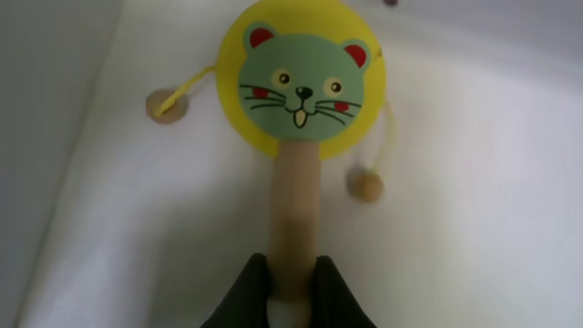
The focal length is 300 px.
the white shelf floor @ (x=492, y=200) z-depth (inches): 6
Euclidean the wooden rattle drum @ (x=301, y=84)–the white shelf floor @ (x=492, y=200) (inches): 5
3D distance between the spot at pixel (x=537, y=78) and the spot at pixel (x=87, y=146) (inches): 9
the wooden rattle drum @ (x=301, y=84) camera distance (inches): 4
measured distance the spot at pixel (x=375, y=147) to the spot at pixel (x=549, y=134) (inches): 4
